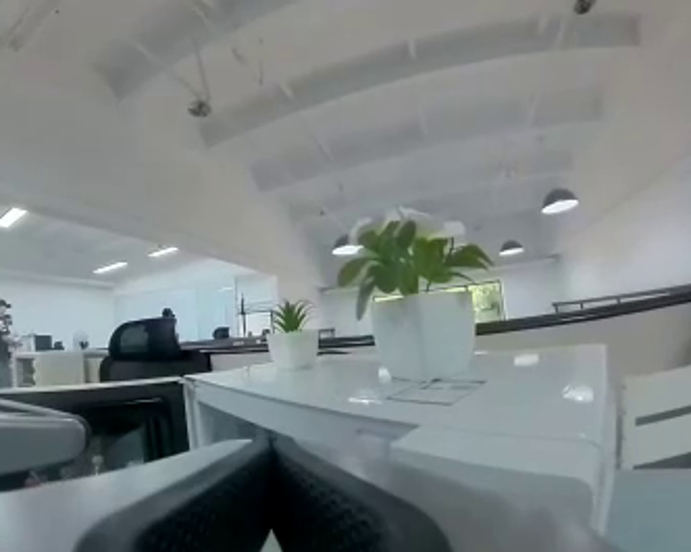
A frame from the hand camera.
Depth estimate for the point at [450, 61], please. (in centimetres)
Around 301.4 centimetres.

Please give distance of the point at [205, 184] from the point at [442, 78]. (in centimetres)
Around 328.2 centimetres.

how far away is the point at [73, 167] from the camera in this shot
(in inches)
Around 84.0 inches.

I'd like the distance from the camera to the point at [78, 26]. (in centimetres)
Around 160.5 centimetres.

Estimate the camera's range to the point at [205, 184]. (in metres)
Around 3.942 metres.

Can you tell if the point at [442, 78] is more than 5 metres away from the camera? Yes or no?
No.

